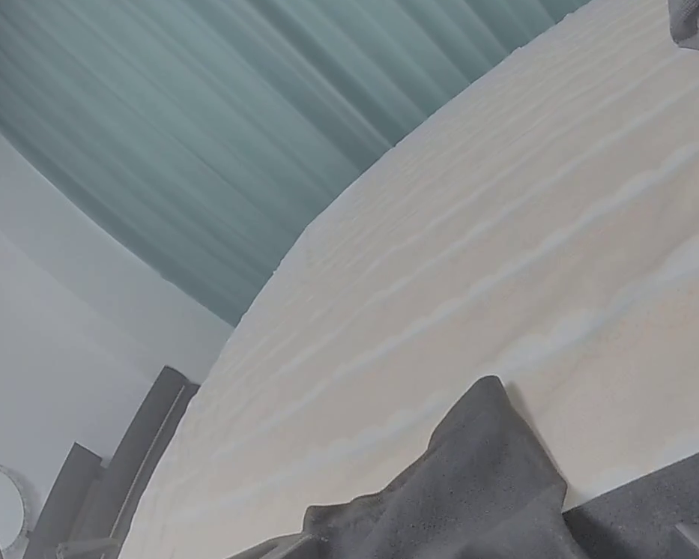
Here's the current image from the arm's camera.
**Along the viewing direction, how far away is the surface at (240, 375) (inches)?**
28.5 in

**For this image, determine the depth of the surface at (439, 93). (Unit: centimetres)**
139.3 cm

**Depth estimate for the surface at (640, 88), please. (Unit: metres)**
0.246 m

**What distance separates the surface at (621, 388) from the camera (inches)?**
4.3 in

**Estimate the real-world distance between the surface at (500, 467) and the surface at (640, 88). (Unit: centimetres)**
31.7 cm

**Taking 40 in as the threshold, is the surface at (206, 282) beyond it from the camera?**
yep

